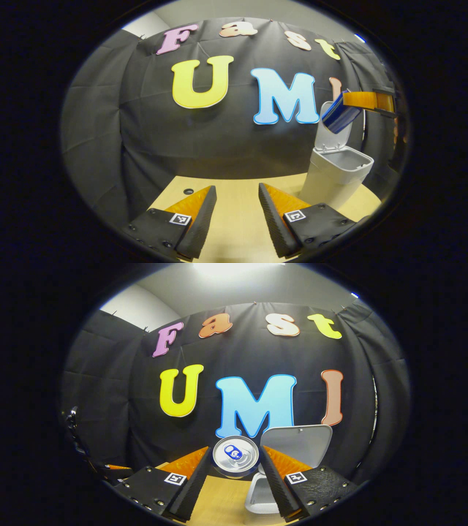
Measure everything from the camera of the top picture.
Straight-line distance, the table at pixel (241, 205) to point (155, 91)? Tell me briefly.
Best guess: 74.9 centimetres.
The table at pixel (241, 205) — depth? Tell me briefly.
Looks like 40.8 centimetres.
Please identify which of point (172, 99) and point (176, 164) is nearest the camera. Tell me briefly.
Point (172, 99) sits closer.
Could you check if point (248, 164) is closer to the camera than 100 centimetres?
yes
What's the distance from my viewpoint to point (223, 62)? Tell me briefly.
Depth: 44.1 centimetres.
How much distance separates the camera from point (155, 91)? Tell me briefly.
About 47.4 centimetres.
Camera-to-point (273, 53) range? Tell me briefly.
Roughly 42.0 centimetres from the viewpoint.
